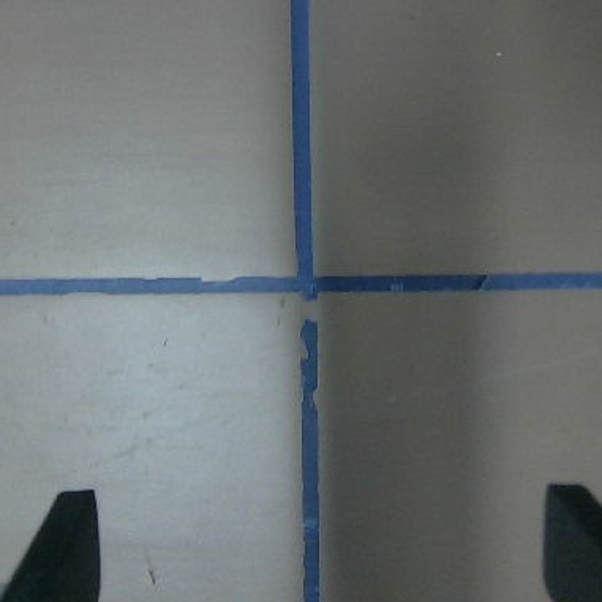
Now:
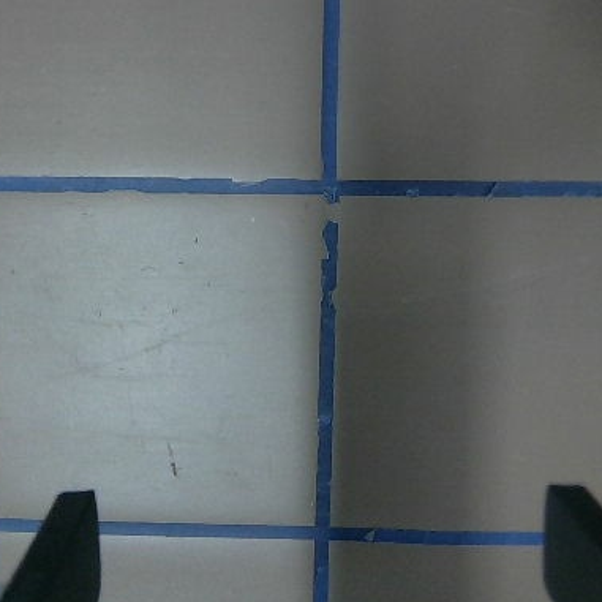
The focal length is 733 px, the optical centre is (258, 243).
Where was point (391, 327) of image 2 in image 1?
[377, 429]
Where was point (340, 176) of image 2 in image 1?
[317, 272]
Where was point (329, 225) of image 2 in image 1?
[307, 323]
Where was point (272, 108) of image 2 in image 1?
[242, 202]
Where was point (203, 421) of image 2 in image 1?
[180, 528]
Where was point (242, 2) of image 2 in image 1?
[205, 90]
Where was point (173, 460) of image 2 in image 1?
[150, 568]
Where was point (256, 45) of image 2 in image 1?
[222, 135]
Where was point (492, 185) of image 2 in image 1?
[482, 279]
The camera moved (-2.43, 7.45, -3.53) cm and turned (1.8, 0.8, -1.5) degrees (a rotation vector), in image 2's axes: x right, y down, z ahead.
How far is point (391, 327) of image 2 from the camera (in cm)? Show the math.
Match in image 1: (377, 429)
Lens distortion: small
Without the rotation = (377, 429) rotated by (-1.8, -0.8, 1.5) degrees = (362, 456)
Shift in y = 456 - 327 = 129 px
Pixels from centre = 456 - 243 = 213 px
Depth = (focal length · move down - pixels from centre · move ahead) / shift = (733 · 7.45 - 213 · (-3.53)) / 129 = (5460.85 - (-751.89)) / 129 = 6212.74 / 129 = 48.2 cm
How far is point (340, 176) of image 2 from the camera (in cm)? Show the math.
Match in image 1: (317, 272)
Lens distortion: small
Without the rotation = (317, 272) rotated by (-1.8, -0.8, 1.5) degrees = (306, 296)
Shift in y = 296 - 176 = 120 px
Pixels from centre = 296 - 243 = 53 px
Depth = (focal length · move down - pixels from centre · move ahead) / shift = (733 · 7.45 - 53 · (-3.53)) / 120 = (5460.85 - (-187.09)) / 120 = 5647.94 / 120 = 47.1 cm
